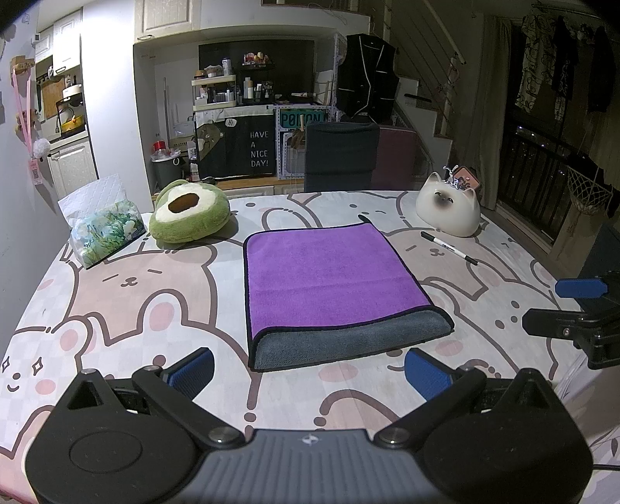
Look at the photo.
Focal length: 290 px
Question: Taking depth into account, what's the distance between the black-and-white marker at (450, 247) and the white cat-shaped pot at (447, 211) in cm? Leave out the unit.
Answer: 9.7

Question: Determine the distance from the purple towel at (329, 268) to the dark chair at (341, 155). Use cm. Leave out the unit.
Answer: 102.5

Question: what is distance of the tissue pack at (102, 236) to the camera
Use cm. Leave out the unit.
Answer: 51.0

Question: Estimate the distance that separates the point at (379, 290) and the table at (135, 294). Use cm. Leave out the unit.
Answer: 43.0

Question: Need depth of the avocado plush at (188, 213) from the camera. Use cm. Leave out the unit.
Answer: 52.3

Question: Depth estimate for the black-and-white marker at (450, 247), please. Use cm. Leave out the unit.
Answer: 59.5

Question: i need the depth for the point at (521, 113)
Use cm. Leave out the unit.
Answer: 199.0

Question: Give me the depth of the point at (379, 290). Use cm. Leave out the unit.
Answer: 48.0

